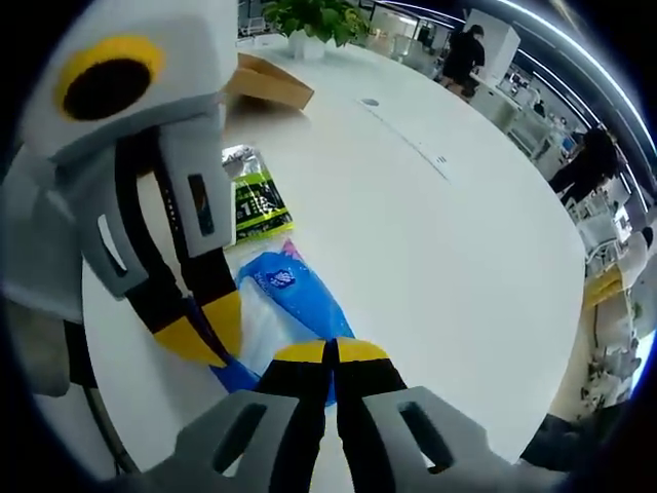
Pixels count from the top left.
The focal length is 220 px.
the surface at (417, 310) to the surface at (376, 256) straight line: 2.7 inches
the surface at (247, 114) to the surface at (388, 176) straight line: 10.8 inches
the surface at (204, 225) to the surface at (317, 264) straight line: 5.1 inches
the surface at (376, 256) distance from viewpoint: 8.4 inches
